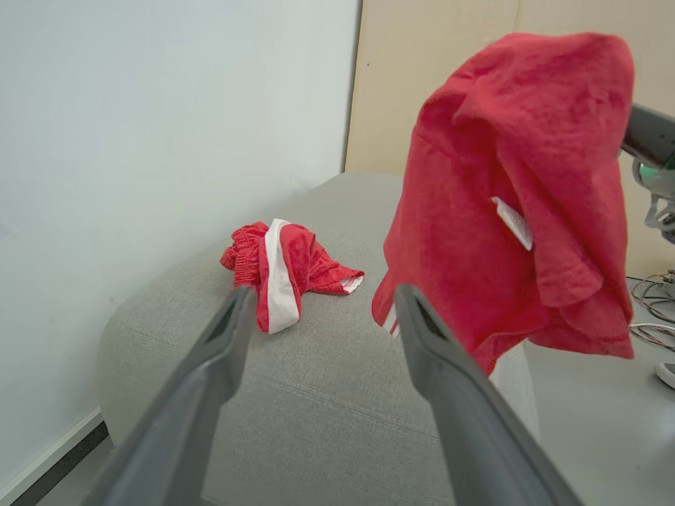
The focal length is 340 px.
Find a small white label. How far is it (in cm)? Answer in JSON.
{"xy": [510, 216], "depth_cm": 18.0}
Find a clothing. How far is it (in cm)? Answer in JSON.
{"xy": [523, 120], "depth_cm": 15.9}
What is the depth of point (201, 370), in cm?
7.6
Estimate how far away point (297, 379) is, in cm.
36.5
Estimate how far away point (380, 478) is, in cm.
32.7
